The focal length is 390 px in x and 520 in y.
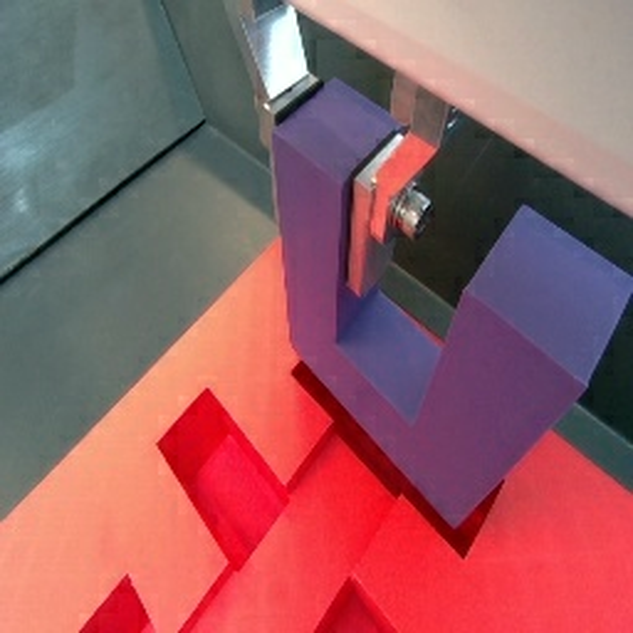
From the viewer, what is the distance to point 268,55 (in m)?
0.12

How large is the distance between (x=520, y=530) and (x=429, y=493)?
0.04m

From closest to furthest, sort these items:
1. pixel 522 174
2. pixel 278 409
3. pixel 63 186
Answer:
pixel 278 409 < pixel 522 174 < pixel 63 186

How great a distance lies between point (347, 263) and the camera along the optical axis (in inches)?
5.63

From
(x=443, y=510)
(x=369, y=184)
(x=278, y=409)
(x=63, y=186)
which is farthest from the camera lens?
(x=63, y=186)

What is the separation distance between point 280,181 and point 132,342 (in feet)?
0.69

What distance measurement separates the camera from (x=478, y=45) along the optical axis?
66mm

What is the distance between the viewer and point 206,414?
0.22 meters

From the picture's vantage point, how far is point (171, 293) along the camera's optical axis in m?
0.32

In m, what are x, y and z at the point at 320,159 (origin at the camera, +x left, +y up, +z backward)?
(-0.003, 0.036, -0.119)

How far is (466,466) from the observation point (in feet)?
0.45

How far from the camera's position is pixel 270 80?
0.410 ft

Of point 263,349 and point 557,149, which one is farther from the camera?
point 263,349

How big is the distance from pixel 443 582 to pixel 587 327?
10.2 cm

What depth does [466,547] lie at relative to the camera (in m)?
0.17

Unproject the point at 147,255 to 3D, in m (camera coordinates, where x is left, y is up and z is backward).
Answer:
(0.144, 0.040, -0.340)

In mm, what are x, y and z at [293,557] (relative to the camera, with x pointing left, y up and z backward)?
(8, -82, -175)

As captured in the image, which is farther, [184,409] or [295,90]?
[184,409]

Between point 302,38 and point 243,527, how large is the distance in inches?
10.43

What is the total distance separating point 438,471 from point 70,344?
28.6 centimetres

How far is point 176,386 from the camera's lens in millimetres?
212

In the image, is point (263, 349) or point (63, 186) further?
point (63, 186)

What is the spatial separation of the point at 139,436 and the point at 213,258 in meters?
0.15
